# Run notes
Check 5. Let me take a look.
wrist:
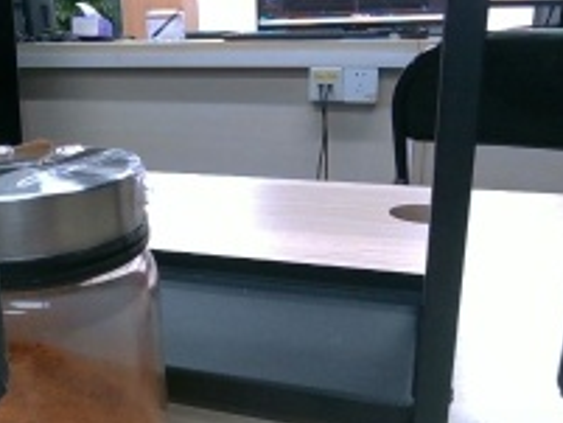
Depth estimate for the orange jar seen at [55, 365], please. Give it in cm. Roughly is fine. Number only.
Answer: 15
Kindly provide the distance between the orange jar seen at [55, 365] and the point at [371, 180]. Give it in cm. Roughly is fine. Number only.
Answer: 163
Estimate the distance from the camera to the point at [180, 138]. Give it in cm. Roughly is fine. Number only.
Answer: 184
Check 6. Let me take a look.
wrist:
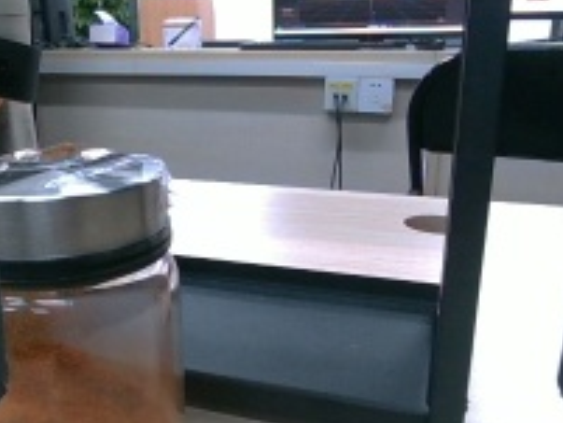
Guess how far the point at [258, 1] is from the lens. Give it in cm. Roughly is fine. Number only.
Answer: 381
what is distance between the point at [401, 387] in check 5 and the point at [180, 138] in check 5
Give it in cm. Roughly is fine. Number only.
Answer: 163
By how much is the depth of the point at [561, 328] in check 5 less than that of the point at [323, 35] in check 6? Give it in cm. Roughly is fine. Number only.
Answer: 166
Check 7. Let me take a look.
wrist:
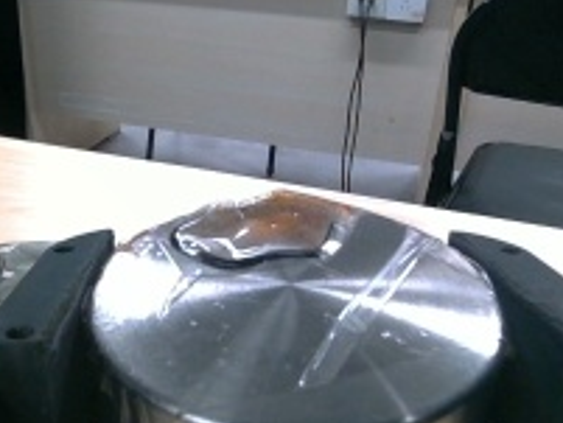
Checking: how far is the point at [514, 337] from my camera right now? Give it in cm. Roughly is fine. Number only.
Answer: 8
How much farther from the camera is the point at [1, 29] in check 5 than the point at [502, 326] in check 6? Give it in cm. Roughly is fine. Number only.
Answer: 110
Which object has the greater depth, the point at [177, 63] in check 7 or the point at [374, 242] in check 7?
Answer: point at [177, 63] in check 7
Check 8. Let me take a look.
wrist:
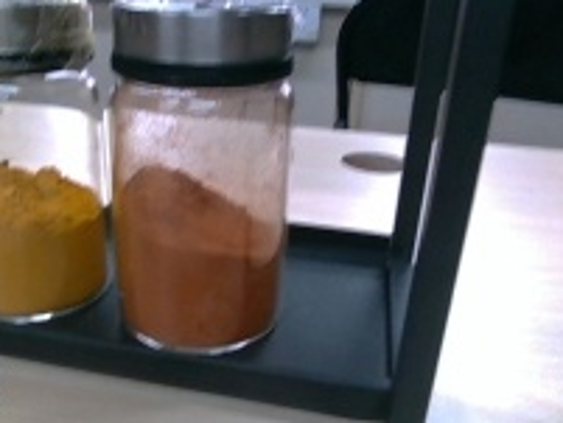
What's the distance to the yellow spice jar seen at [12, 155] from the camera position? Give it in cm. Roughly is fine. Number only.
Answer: 23
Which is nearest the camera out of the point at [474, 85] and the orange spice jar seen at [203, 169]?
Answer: point at [474, 85]
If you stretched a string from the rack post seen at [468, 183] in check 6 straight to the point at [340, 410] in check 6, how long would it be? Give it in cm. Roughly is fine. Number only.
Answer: 11
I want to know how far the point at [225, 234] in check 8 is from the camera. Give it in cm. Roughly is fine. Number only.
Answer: 23
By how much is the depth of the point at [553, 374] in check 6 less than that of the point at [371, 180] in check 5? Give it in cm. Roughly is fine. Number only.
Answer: 144
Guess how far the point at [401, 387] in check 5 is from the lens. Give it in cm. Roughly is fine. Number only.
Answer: 28
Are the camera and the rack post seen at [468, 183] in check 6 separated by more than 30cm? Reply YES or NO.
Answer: NO
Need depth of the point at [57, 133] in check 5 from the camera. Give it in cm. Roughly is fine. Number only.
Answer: 193
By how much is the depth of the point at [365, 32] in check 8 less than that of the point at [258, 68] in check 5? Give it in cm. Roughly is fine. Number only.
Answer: 70
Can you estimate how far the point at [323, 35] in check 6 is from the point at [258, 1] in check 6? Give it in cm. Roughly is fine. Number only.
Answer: 196
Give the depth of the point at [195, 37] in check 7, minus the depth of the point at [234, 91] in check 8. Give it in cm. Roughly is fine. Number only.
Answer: 144
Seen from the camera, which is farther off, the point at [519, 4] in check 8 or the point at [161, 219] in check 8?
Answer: point at [519, 4] in check 8
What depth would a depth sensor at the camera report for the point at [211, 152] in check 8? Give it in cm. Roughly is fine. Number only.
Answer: 22
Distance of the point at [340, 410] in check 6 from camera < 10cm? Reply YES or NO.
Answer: NO
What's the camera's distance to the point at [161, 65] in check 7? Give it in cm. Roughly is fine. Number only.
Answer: 172
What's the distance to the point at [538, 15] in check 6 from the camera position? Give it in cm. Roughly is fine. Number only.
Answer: 178
